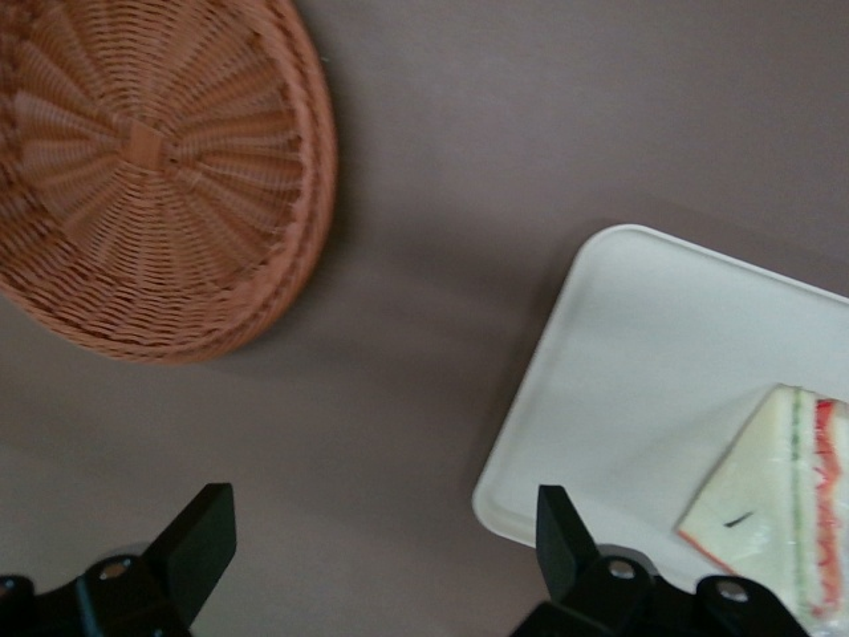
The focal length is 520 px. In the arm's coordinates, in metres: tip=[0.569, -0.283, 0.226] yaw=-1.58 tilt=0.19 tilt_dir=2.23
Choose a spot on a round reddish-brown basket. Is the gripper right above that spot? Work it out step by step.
Round reddish-brown basket: pixel (169, 138)
Spot straight below the gripper: (455, 310)
Error right in the image ≈ -0.199 m
Error up in the image ≈ 0.123 m
Image right, in the arm's axes = (cos(yaw), sin(yaw)) = (cos(-1.58), sin(-1.58)) = (-0.009, -1.000)
Image up, in the arm's axes = (-sin(yaw), cos(yaw)) = (1.000, -0.009)
Move = error right * image right + error up * image up = -0.199 * (-0.009, -1.000) + 0.123 * (1.000, -0.009) = (0.125, 0.198) m
Target = tip + move = (0.569, -0.283) + (0.125, 0.198) = (0.694, -0.085) m
Distance to move = sqrt(0.125^2 + 0.198^2) = 0.234 m
Lined up (within 0.02 m)? 0.234 >= 0.02, so no
